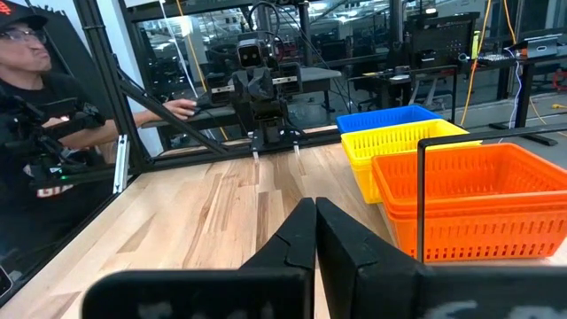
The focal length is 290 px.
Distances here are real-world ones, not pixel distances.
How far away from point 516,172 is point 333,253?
33.6cm

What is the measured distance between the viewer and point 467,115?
340.9 centimetres

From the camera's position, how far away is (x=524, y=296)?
3.5cm

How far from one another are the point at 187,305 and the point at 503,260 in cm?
31.3

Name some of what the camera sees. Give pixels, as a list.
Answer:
- person (89, 135)

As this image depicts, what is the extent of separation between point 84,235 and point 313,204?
54.4cm

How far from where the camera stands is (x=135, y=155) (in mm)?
740

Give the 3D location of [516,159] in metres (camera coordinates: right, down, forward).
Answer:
(0.249, -0.002, 0.309)

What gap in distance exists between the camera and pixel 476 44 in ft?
7.873

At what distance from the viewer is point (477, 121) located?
3.402 meters

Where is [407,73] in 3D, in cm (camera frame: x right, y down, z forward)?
(101.6, -74.1, 243.1)

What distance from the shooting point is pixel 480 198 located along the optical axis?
8.80 inches

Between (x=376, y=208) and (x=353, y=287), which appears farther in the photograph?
(x=376, y=208)

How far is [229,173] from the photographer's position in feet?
2.212

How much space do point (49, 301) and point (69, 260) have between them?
0.088 meters

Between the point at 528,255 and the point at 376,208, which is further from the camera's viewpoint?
the point at 376,208

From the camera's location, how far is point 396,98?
272.9 centimetres

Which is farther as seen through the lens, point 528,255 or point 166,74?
point 166,74
